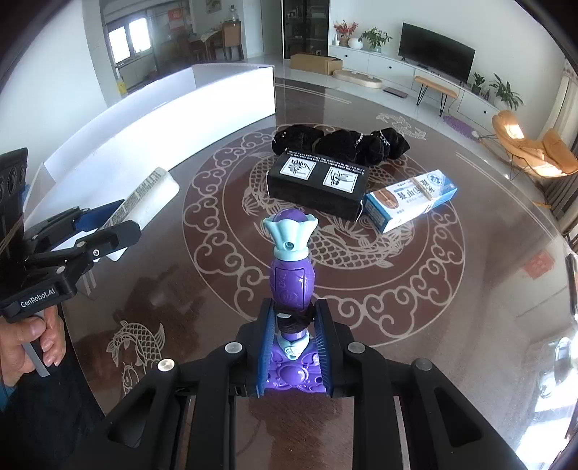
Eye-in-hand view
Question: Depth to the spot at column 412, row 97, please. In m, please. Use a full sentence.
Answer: The estimated depth of the spot at column 412, row 97 from the camera is 1.793 metres.

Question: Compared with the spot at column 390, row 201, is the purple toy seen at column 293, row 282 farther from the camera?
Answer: no

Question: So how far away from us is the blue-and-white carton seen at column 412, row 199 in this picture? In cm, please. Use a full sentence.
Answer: The depth of the blue-and-white carton seen at column 412, row 199 is 21.5 centimetres.

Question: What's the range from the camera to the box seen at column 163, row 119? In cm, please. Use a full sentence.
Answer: Looking through the camera, the box seen at column 163, row 119 is about 23.0 centimetres away.

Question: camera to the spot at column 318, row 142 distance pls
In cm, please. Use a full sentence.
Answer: In this image, the depth of the spot at column 318, row 142 is roughly 25.0 centimetres.

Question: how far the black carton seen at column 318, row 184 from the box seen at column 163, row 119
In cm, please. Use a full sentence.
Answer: Measured in 3D, the distance from the black carton seen at column 318, row 184 to the box seen at column 163, row 119 is 23.3 centimetres.

